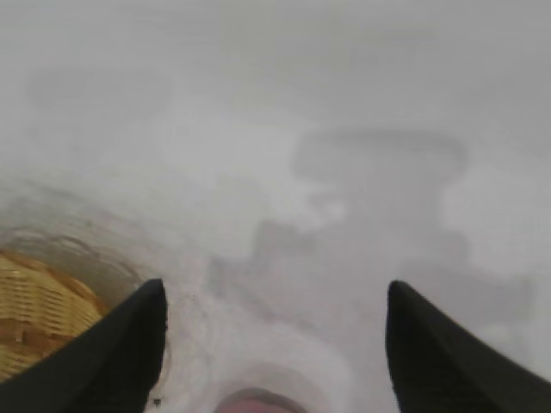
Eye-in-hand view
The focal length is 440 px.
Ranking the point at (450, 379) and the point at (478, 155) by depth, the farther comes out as the point at (478, 155).
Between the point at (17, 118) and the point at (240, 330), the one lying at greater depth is the point at (17, 118).
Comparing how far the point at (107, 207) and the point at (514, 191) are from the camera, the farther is the point at (107, 207).
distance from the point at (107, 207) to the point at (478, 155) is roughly 209 millimeters
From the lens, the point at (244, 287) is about 246 millimeters away.
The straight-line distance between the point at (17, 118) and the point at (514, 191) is 293 millimeters.
